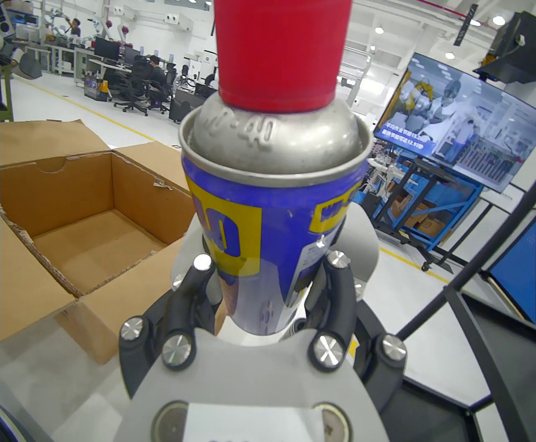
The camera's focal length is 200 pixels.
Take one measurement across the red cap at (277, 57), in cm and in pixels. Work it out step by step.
Actual span ≈ 3.3 cm
Edges: (217, 57), (341, 57)
Span in pixels = 341 - 217 = 124 px
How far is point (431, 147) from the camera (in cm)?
189.2
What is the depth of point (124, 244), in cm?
42.5
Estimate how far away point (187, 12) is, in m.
4.627
